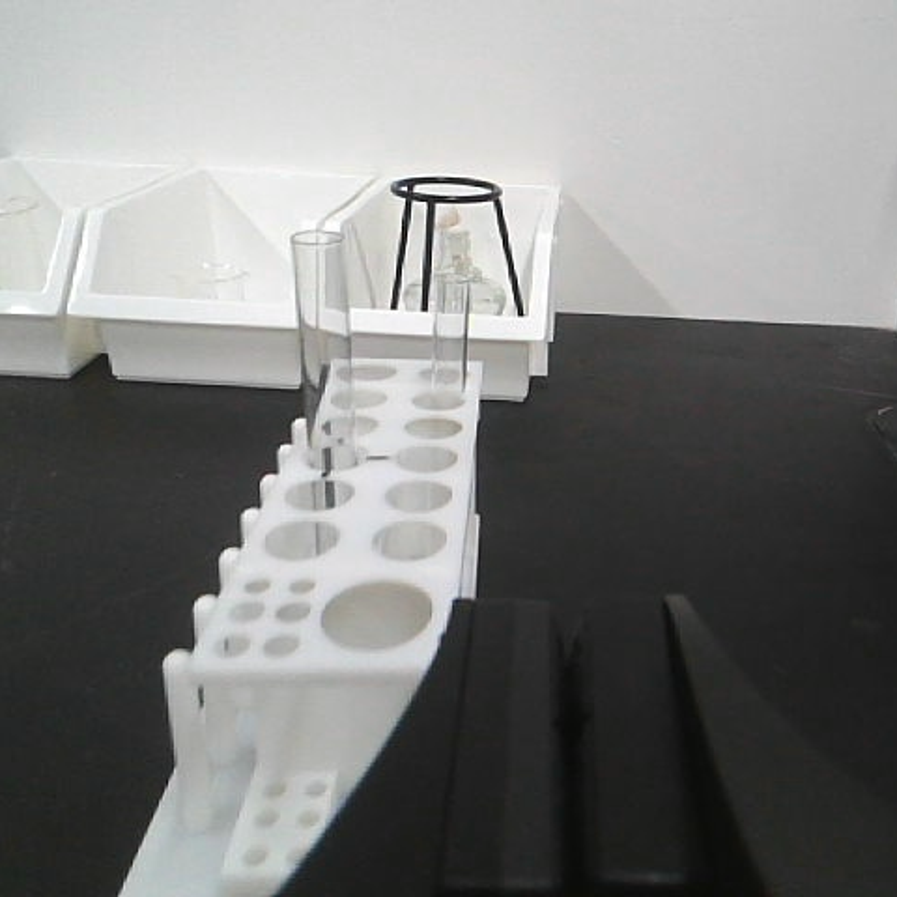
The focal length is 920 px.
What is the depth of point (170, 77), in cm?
76.4
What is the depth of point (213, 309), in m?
0.608
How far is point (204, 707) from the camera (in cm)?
30.9
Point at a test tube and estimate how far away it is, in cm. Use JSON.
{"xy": [322, 288], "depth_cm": 30.7}
